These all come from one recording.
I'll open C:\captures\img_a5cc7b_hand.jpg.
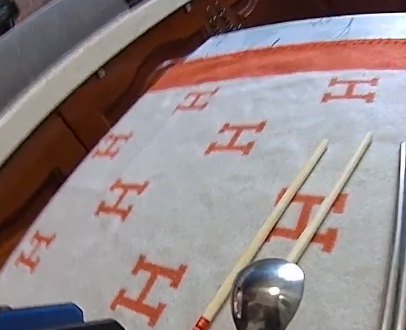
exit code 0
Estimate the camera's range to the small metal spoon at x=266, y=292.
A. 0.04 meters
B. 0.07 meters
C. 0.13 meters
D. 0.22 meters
C. 0.13 meters
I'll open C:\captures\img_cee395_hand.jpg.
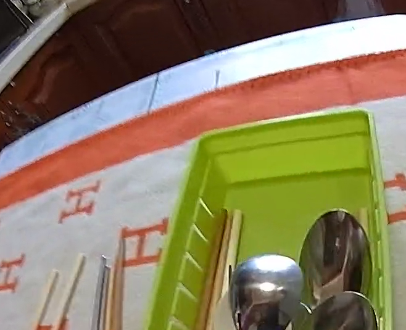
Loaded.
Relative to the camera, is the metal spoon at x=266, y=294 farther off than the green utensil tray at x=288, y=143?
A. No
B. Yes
A. No
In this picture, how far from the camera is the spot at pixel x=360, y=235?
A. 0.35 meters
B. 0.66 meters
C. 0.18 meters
C. 0.18 meters
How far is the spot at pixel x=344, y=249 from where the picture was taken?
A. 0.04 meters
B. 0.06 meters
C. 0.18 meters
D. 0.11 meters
C. 0.18 meters
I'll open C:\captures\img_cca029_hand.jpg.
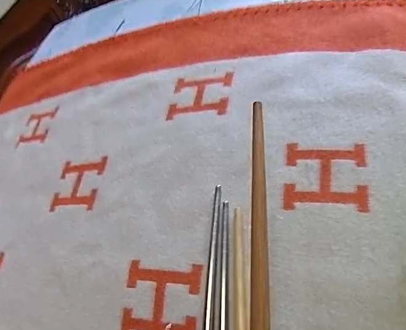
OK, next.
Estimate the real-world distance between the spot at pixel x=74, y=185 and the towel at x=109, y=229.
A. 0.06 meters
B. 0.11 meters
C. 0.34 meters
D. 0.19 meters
A. 0.06 meters
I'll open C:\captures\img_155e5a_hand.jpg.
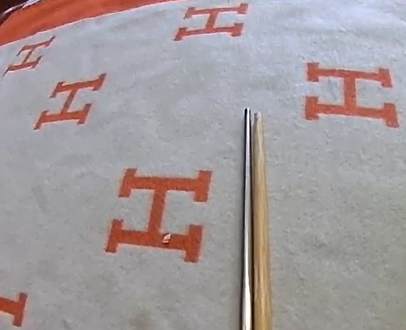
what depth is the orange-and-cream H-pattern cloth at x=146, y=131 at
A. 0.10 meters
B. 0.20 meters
B. 0.20 meters
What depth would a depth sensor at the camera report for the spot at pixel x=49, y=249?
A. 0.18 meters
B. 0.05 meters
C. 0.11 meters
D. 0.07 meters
A. 0.18 meters
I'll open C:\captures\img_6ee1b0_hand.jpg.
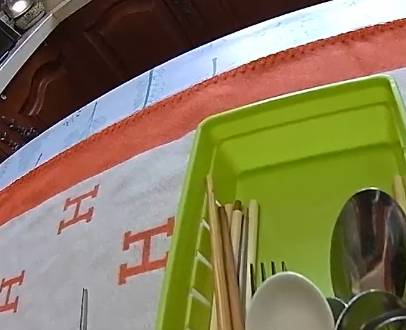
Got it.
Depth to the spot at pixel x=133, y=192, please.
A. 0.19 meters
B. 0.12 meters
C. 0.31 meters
C. 0.31 meters
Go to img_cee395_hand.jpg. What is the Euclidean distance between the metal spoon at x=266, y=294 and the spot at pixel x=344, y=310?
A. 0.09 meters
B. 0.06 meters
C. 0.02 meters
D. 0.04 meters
B. 0.06 meters
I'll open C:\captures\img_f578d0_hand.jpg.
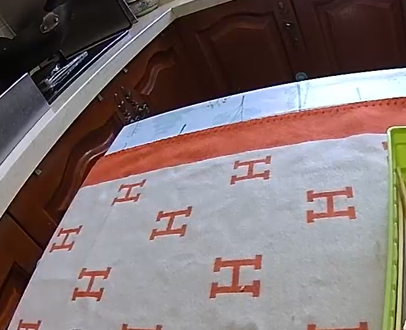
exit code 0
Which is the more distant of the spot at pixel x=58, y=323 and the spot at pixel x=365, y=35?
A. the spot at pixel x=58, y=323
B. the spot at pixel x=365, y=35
B. the spot at pixel x=365, y=35
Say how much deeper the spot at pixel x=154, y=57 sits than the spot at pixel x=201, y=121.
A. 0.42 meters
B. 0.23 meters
A. 0.42 meters
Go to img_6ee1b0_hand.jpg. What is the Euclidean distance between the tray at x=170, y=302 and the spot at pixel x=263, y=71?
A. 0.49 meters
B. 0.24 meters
B. 0.24 meters
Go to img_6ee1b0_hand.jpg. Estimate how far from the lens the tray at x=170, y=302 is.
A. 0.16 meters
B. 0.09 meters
A. 0.16 meters
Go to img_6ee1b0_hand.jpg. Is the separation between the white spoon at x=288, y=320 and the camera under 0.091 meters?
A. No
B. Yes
A. No
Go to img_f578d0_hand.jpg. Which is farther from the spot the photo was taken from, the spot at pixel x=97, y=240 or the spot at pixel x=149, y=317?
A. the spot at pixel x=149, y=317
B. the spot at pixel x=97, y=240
B. the spot at pixel x=97, y=240
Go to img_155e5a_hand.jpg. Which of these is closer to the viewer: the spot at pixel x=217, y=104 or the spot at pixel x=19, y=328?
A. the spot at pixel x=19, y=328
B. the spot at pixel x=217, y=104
A. the spot at pixel x=19, y=328
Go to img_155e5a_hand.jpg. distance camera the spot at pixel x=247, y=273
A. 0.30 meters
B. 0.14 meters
B. 0.14 meters
